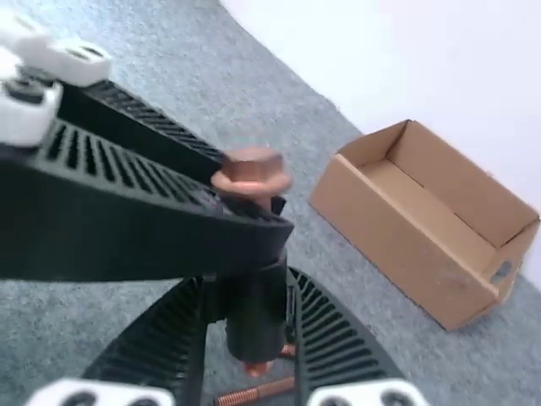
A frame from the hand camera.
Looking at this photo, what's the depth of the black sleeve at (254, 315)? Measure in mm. The black sleeve at (254, 315) sits about 117 millimeters away.
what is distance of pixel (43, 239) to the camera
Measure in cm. 6.2 centimeters or so.
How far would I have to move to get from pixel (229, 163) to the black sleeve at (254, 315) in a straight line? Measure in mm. The distance is about 47 millimeters.
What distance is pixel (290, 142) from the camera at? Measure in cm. Maybe 46.7 centimeters.
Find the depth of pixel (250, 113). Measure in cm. Estimated at 47.6 centimeters.
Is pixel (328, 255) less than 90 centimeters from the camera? Yes.
